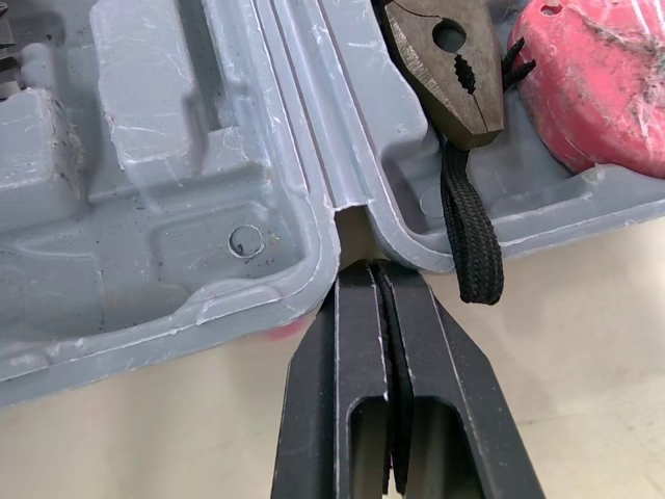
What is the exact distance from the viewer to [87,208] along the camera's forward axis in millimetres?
109

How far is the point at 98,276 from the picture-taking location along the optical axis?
10.0 centimetres

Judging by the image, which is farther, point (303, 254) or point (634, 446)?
point (634, 446)

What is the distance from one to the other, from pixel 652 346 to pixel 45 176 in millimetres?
172

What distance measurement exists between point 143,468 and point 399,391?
0.089 m

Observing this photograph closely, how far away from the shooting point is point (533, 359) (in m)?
0.115

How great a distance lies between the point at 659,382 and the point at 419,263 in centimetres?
9.1

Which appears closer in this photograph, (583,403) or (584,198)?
(584,198)

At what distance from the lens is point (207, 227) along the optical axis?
10.4 cm

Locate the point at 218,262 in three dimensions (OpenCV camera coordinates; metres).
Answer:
(-0.029, 0.003, 0.102)

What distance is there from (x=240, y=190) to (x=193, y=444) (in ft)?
0.237

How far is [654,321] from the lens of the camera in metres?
0.120

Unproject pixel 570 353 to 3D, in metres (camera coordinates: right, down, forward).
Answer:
(0.069, 0.030, 0.116)

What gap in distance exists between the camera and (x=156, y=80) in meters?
0.103

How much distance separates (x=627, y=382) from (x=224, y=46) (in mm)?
147

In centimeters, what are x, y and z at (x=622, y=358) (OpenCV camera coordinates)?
(8.5, 3.2, 11.7)

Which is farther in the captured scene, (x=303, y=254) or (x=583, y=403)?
(x=583, y=403)

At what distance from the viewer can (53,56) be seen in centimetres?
12.1

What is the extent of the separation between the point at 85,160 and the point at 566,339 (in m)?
0.146

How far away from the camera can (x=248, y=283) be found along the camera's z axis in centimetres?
8.2

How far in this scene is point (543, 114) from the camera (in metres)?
0.109
